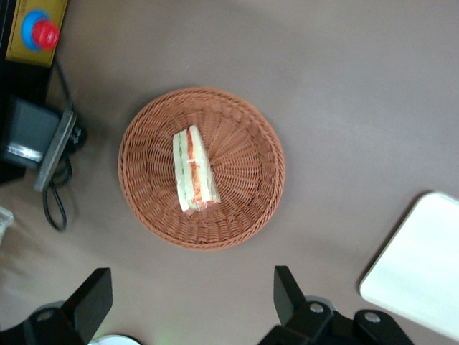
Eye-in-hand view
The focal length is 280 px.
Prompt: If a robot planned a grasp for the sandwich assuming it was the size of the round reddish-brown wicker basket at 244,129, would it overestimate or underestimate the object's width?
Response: Overestimate

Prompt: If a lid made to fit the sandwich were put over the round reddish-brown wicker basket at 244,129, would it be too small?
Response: Yes

